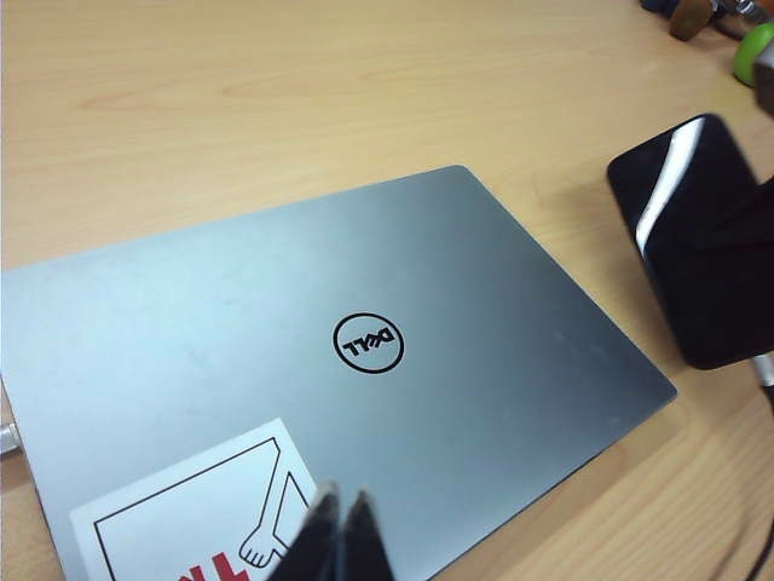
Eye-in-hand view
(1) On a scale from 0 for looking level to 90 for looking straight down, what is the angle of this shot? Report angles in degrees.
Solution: 48°.
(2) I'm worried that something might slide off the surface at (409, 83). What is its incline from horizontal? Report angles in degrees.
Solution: 0°.
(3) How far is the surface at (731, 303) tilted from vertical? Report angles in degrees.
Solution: 39°.
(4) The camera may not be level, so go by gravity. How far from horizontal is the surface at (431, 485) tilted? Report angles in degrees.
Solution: 1°.
